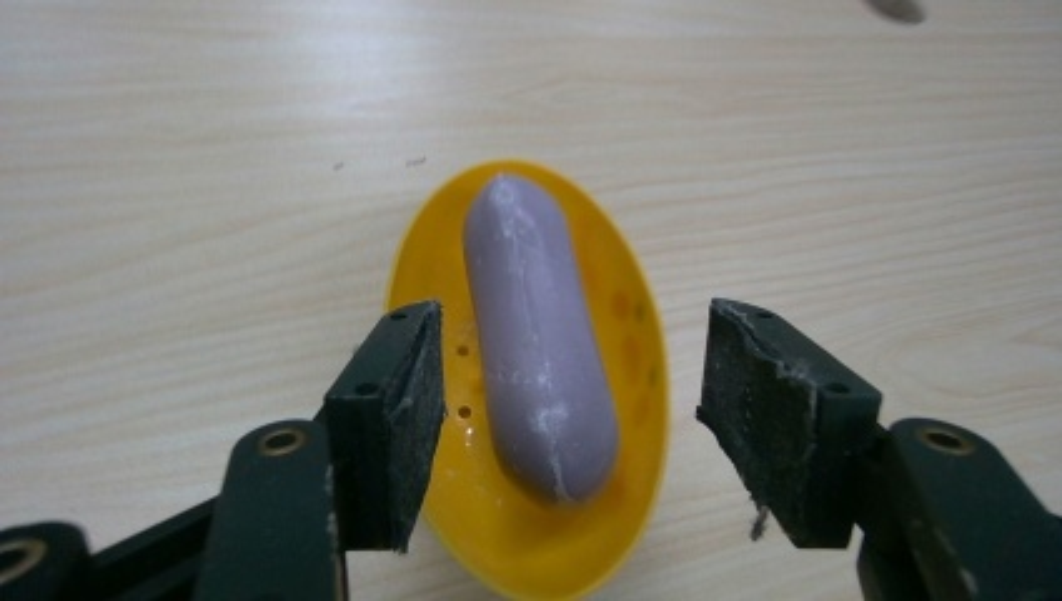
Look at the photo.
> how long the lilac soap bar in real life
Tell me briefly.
Probably 88 mm.
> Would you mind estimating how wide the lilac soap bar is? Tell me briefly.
Somewhere near 30 mm.
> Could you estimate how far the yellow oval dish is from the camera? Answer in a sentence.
I'd say 160 mm.
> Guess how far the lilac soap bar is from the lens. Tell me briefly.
Roughly 140 mm.
